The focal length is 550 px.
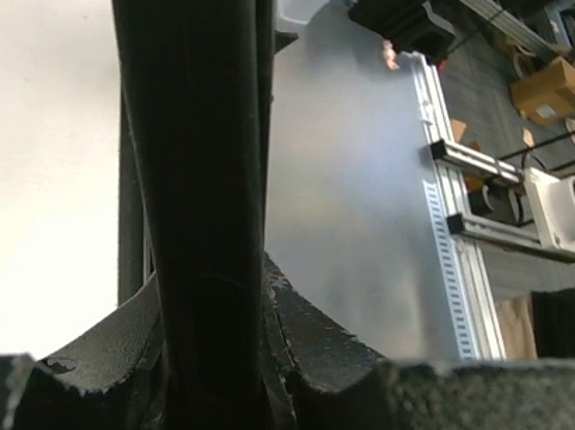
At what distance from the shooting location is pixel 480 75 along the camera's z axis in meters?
3.647

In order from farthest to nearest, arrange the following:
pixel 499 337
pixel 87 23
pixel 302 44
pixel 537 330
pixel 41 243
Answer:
1. pixel 537 330
2. pixel 499 337
3. pixel 302 44
4. pixel 87 23
5. pixel 41 243

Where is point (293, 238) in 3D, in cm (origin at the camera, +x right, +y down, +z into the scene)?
(0.5, 2.6, 63.9)

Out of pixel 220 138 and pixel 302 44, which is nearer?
pixel 220 138

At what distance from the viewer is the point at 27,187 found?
0.426 meters

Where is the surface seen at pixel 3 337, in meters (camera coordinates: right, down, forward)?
(-0.203, 0.088, 0.375)

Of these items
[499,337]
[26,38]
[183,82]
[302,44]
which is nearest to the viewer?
[183,82]

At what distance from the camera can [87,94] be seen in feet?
1.641

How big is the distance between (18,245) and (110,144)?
0.137 m

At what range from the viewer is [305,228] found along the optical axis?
0.661 metres

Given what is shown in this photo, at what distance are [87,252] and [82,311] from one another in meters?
0.050

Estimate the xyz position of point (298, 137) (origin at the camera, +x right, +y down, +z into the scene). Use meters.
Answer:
(0.013, -0.100, 0.709)

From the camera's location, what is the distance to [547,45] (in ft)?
13.255

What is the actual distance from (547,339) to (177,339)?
3.847 feet

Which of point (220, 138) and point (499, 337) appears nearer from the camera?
point (220, 138)

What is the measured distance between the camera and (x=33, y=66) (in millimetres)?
468

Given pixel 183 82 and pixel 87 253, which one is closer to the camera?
pixel 183 82

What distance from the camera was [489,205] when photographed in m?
1.018

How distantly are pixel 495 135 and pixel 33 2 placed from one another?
10.858ft

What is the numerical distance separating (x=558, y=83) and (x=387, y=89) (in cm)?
325.6

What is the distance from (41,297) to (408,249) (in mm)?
533

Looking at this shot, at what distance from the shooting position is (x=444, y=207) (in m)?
0.923

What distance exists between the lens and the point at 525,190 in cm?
113.1
